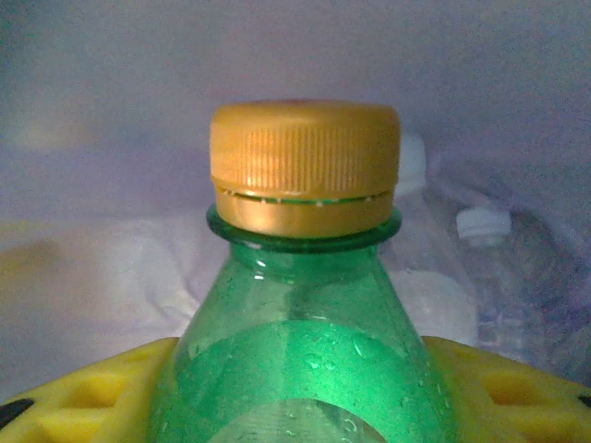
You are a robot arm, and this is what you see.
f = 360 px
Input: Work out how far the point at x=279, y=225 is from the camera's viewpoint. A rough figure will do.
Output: 3 inches
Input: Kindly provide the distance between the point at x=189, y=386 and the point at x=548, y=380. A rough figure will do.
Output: 3 inches
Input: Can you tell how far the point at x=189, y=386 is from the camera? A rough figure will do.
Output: 3 inches
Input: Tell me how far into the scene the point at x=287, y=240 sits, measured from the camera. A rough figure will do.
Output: 3 inches
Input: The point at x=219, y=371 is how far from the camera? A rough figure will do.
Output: 3 inches
